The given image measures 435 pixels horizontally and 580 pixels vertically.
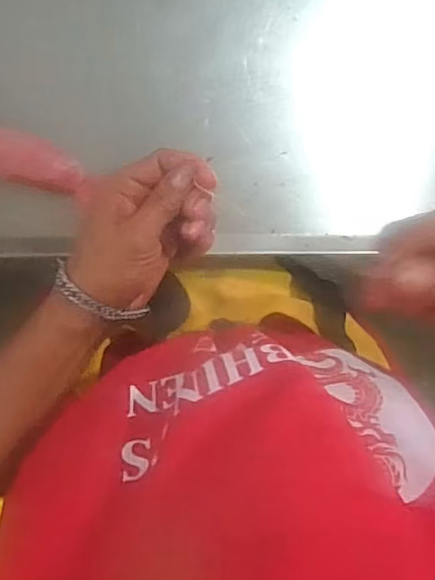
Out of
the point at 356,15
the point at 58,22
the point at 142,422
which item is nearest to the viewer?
the point at 142,422

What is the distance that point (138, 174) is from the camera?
36.0cm

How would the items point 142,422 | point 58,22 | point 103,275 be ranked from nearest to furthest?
point 142,422 → point 103,275 → point 58,22

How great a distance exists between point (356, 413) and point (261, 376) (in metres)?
0.06

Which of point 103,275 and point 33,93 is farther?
point 33,93

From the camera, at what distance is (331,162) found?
1.556 feet

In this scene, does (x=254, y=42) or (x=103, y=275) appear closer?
(x=103, y=275)

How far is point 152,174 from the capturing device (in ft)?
1.18

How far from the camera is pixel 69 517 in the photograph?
0.748 ft

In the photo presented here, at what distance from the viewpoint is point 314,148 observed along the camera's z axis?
47.1cm

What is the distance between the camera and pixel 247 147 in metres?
0.46

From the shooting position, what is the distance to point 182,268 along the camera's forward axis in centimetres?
36.9

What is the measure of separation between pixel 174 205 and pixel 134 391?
12.7 centimetres

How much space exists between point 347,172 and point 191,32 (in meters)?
0.18

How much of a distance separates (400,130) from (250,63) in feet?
0.49

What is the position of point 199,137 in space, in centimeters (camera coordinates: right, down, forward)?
(-1.5, -12.8, 44.9)

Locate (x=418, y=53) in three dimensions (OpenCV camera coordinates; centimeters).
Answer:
(18.5, -21.7, 47.8)

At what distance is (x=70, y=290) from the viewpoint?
1.149 ft

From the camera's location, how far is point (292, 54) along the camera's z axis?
457 millimetres

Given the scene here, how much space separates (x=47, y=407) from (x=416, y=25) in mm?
443

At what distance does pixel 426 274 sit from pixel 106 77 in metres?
0.30

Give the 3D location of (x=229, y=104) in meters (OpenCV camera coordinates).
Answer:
(0.010, -0.157, 0.452)

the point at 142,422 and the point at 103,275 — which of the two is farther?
the point at 103,275
